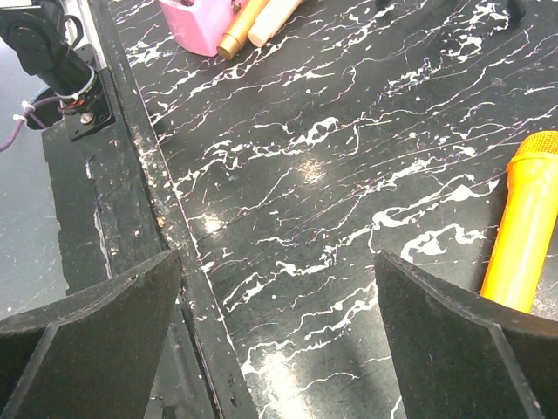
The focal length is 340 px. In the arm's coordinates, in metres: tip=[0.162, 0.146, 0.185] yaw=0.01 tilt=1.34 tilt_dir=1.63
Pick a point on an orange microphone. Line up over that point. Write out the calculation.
Orange microphone: pixel (527, 223)
Going straight down, the gripper lands at: (321, 323)
Gap right in the picture ≈ 0.167 m
Gap up in the picture ≈ 0.062 m
Picture right, in the arm's axes = (cos(yaw), sin(yaw)) = (cos(0.01), sin(0.01)) = (1.000, 0.010)
Picture up, in the arm's axes = (-sin(yaw), cos(yaw)) = (-0.010, 1.000)
Move = gap right × picture right + gap up × picture up = 0.167 × (1.000, 0.010) + 0.062 × (-0.010, 1.000) = (0.166, 0.064) m
New position = tip + move = (0.162, 0.146) + (0.166, 0.064) = (0.328, 0.210) m
Distance to move = √(0.166² + 0.064²) = 0.178 m
Lined up to begin with (within 0.02 m)? 0.178 ≥ 0.02, so no
